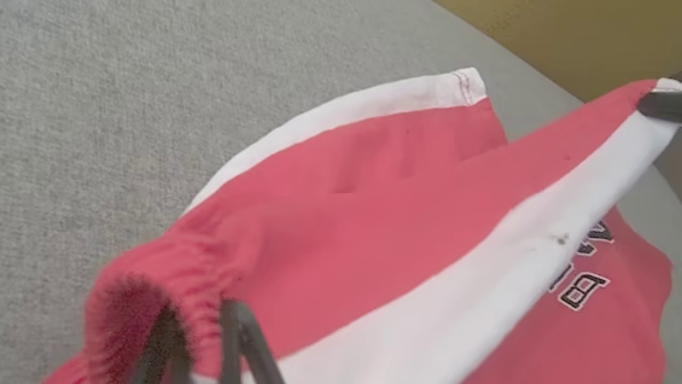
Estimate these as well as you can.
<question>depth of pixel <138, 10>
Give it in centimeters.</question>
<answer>About 21.1 cm.</answer>
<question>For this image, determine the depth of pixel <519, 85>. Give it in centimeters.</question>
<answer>I'd say 48.8 cm.</answer>
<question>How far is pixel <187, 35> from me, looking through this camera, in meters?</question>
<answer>Depth: 0.223 m.</answer>
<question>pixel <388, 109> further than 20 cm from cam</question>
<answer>yes</answer>
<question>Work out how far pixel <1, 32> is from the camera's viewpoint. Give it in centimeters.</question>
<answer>Looks like 16.2 cm.</answer>
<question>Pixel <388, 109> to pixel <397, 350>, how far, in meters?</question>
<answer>Estimated: 0.162 m.</answer>
